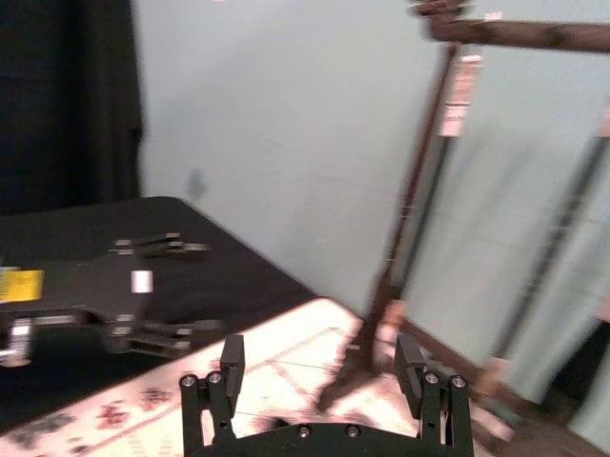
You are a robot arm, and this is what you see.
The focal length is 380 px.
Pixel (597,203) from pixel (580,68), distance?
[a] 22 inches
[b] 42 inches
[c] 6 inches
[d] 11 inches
c
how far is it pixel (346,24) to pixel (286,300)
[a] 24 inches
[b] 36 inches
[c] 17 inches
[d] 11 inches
c
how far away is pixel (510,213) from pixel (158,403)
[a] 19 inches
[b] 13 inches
a
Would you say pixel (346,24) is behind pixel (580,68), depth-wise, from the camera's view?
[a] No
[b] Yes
b
